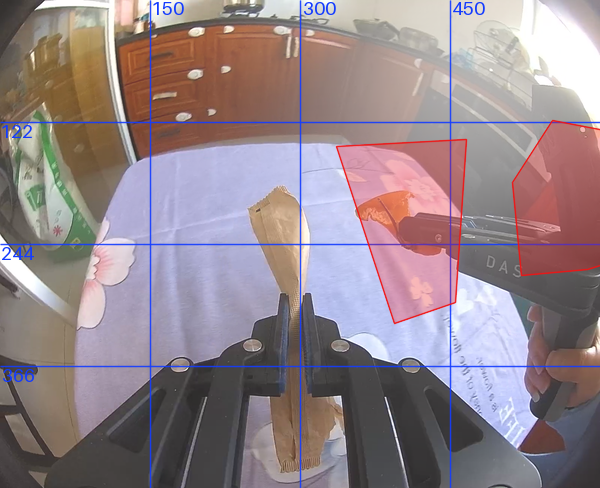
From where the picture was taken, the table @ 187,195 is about 283 mm away.
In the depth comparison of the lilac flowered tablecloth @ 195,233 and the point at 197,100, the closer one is the lilac flowered tablecloth @ 195,233.
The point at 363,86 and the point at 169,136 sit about 1070 mm from each other.
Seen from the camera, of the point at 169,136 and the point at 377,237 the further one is the point at 169,136.
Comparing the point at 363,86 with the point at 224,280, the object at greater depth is the point at 363,86.
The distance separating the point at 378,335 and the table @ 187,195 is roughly 285 mm.
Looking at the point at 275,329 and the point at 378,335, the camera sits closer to the point at 275,329.
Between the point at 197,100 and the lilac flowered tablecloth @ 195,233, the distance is 1007 mm.
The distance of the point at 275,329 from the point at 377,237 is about 230 mm.
